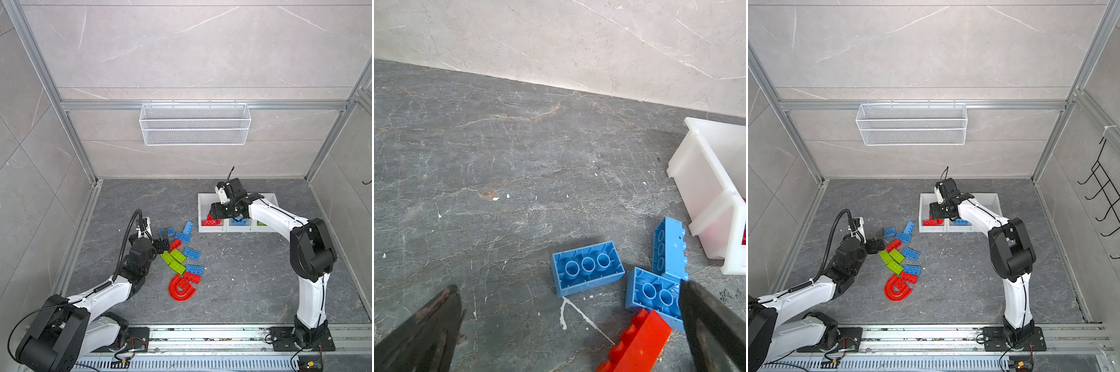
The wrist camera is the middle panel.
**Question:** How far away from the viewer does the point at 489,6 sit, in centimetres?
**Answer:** 38.5

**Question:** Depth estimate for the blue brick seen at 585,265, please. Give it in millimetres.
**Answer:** 222

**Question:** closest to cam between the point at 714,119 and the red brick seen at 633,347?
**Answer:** red brick seen at 633,347

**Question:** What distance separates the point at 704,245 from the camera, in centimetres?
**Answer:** 26.1

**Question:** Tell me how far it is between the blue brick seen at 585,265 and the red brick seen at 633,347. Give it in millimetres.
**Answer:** 72

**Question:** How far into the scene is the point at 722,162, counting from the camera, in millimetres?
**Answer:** 343

